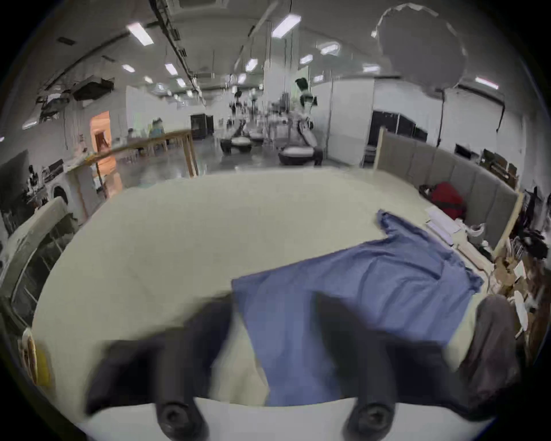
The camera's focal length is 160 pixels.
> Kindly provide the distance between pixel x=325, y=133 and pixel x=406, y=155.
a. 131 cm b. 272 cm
b. 272 cm
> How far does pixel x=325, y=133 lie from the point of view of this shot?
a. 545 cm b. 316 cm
b. 316 cm
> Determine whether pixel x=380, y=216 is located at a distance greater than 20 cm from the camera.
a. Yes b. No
a. Yes
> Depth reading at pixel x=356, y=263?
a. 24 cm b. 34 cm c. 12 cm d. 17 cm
b. 34 cm
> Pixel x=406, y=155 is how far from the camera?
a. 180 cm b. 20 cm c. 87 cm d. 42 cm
c. 87 cm
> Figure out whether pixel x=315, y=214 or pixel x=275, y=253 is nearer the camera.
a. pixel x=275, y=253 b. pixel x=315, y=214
a. pixel x=275, y=253
